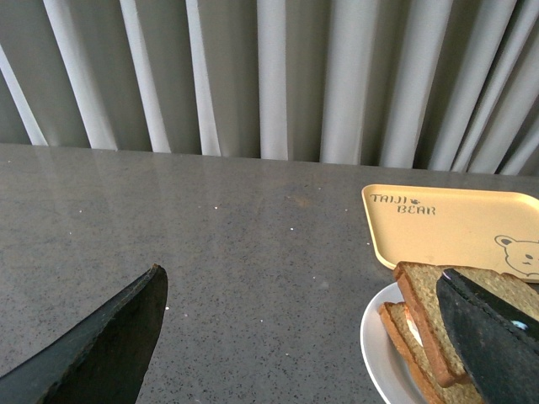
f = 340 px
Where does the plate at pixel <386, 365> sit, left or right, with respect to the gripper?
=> I'd say right.
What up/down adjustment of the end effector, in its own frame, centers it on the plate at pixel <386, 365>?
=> The gripper should go 21.0 centimeters down.
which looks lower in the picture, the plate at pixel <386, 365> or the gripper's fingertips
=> In the picture, the plate at pixel <386, 365> appears lower than the gripper's fingertips.
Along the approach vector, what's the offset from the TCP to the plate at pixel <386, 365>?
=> Around 11.4 centimeters forward.
